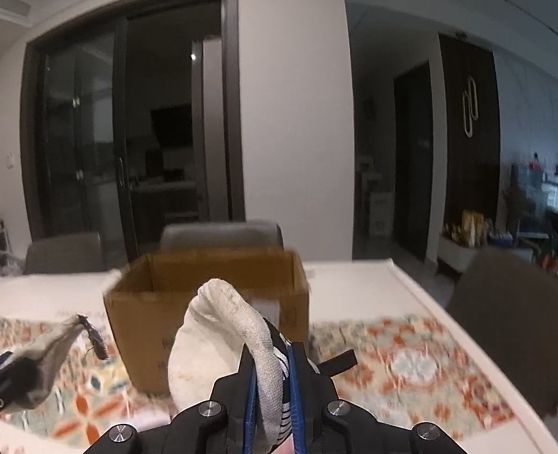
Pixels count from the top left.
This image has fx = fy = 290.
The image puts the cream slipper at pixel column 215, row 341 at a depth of 0.14 m.
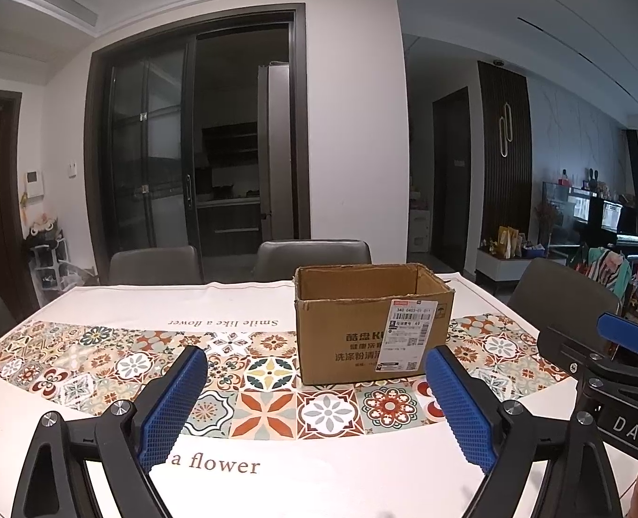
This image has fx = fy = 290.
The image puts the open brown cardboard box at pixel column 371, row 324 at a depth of 0.39 m.
